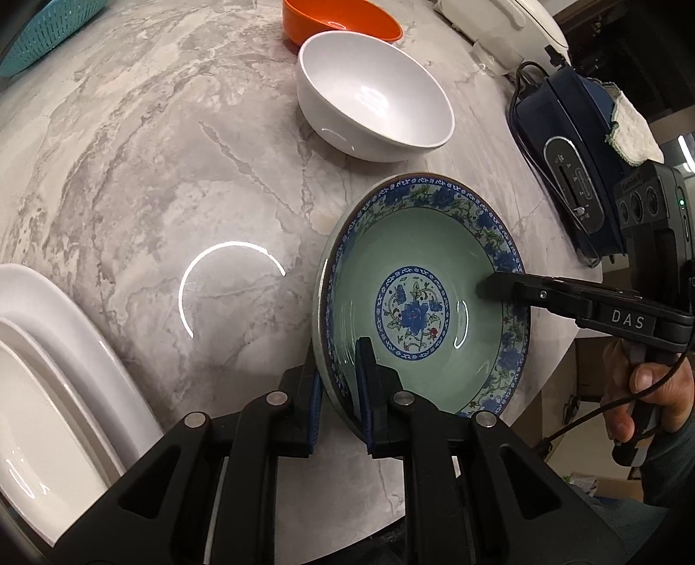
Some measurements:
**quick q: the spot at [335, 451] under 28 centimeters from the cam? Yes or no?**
yes

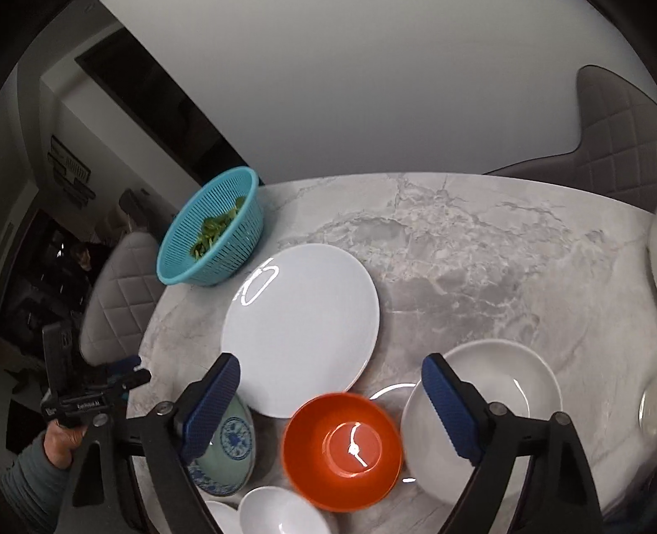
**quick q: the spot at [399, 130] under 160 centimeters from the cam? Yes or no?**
yes

